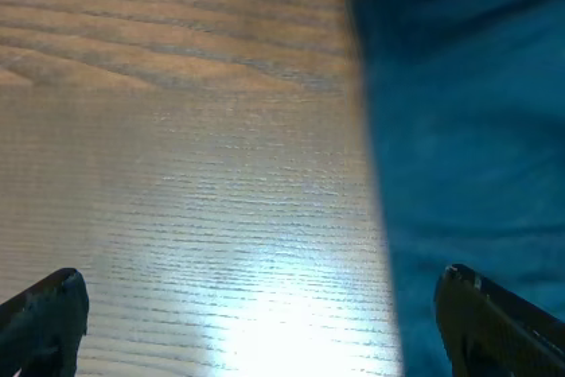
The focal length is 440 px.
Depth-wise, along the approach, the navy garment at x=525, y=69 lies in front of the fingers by 0.172m.
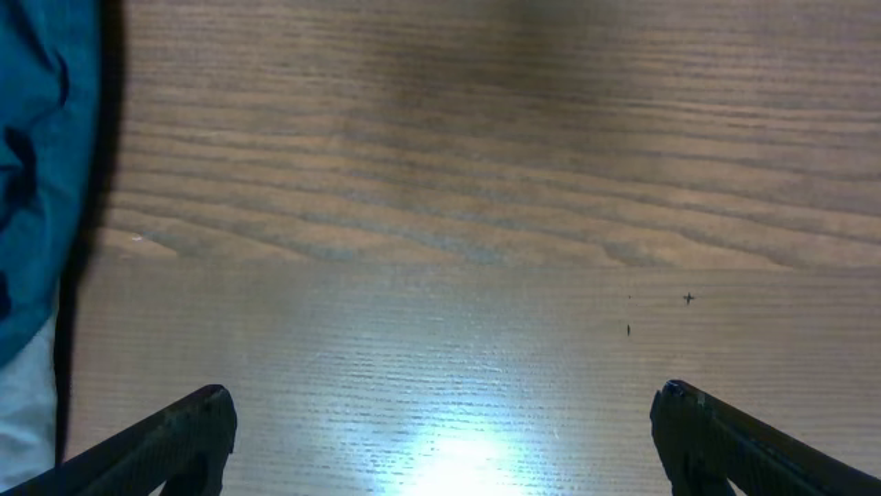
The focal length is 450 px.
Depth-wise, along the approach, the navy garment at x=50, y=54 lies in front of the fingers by 0.171m.
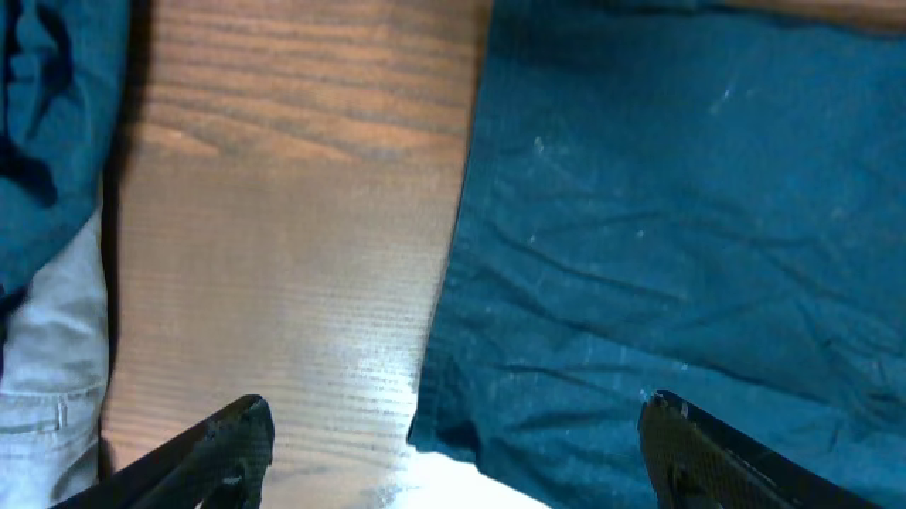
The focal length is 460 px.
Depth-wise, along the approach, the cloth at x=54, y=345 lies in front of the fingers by 0.122m.
